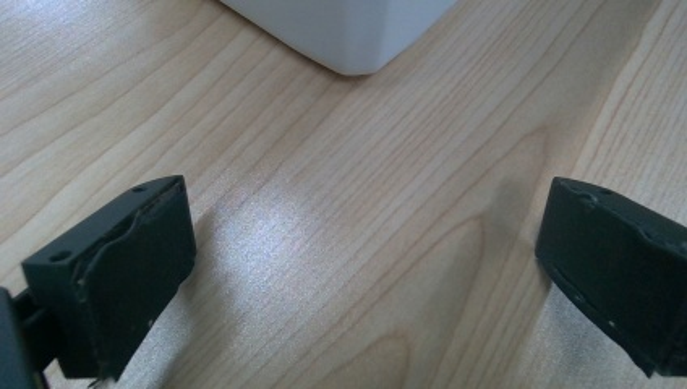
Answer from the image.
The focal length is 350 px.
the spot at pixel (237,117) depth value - 4.5 inches
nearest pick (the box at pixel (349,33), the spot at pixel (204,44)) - the box at pixel (349,33)
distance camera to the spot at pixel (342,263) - 3.8 inches
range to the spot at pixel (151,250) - 2.6 inches
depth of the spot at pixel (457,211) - 4.1 inches
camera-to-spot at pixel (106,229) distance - 2.3 inches
